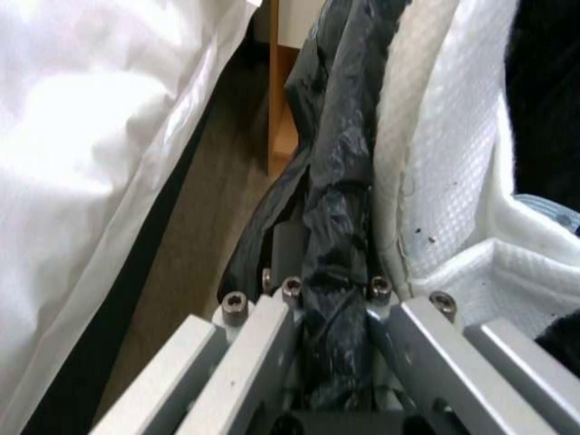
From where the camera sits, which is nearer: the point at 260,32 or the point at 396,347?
the point at 396,347

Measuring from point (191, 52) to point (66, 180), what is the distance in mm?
138

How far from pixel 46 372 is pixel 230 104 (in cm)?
79.8

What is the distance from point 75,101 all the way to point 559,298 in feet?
0.798

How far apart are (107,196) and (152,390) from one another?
0.137 metres

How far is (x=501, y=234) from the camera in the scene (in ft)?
0.419

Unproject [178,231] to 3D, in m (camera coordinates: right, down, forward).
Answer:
(-0.246, 0.026, 0.658)

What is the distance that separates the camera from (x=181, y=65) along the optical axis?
238mm

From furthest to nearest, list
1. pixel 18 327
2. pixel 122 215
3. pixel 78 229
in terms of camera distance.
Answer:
1. pixel 122 215
2. pixel 78 229
3. pixel 18 327

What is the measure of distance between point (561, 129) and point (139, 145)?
263 mm

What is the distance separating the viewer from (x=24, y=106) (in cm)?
13.2

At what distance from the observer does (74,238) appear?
0.150 meters

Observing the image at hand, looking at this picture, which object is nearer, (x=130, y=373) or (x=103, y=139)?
(x=103, y=139)

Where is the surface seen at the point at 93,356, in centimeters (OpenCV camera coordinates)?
(-21.3, 11.5, 32.0)

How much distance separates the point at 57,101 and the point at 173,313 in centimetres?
47.7

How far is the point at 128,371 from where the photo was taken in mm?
517

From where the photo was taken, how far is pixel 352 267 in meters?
0.095

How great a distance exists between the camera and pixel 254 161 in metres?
0.784

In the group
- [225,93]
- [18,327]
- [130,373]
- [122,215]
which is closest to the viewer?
[18,327]

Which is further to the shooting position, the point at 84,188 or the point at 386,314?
the point at 84,188

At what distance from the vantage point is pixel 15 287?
0.405 ft

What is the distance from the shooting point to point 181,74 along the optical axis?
23.9 centimetres

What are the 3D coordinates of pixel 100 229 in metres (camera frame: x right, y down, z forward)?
(-0.107, 0.006, 0.167)
